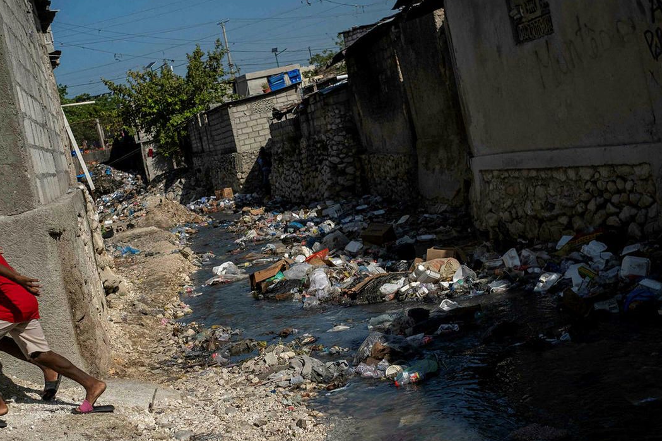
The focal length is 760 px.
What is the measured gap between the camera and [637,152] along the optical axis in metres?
7.10

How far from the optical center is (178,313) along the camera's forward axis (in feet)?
31.4

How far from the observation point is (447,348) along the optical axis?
20.5ft

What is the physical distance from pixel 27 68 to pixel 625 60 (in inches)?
220

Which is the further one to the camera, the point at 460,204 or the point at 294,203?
the point at 294,203

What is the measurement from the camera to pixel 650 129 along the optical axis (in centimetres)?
690

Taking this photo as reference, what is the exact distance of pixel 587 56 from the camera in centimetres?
749

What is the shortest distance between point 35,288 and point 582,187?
560 cm

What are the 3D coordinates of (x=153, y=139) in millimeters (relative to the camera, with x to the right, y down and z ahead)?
(-8261, -3792, 35030)

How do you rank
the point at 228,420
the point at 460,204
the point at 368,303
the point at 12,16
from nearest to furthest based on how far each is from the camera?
the point at 228,420
the point at 12,16
the point at 368,303
the point at 460,204

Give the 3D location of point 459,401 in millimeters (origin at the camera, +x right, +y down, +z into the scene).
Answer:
(843, 1199, 5060)

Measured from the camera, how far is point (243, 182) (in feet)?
85.8

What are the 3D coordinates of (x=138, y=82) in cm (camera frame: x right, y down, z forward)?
(-851, -610, 3330)

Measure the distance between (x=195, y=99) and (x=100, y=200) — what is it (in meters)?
6.30

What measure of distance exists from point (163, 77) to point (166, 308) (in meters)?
25.5

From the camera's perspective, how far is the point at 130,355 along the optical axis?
7.10 metres

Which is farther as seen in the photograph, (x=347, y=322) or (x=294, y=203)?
(x=294, y=203)

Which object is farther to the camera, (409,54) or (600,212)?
(409,54)

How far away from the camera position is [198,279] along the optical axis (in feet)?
40.0

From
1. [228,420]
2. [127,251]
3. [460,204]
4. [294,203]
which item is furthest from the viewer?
[294,203]

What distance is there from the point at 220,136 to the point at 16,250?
908 inches

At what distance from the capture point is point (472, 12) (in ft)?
30.6

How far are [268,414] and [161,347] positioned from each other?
112 inches
